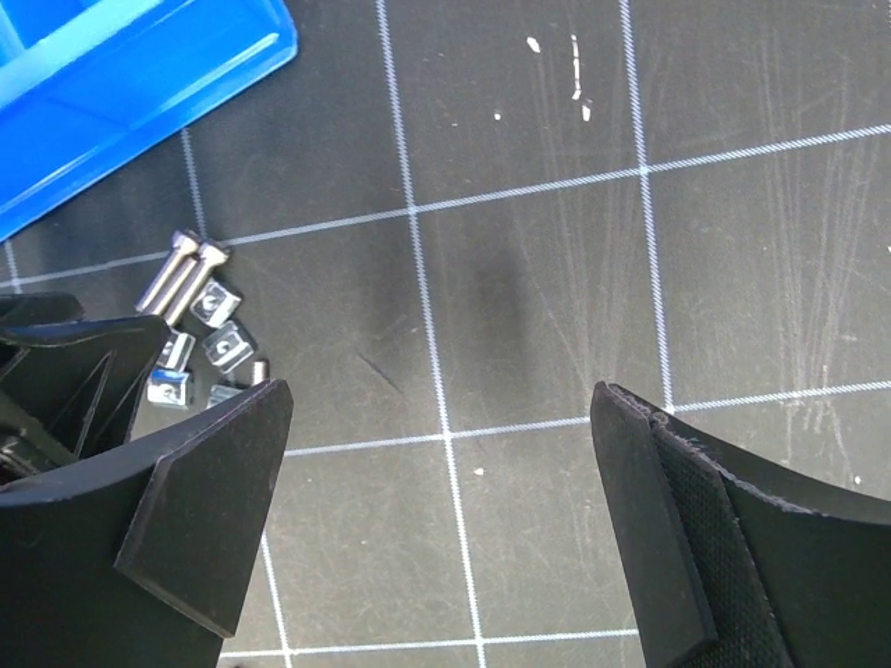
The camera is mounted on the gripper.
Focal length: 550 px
- Does the left side of the frame lie nearer to the slender silver screw at pixel [212, 256] than the right side does?
[A] yes
[B] no
- A
- To tow the bright blue rectangular plastic tray at pixel [103, 77] toward the nearer side edge of the picture, do you pull it left?
[A] no
[B] yes
- B
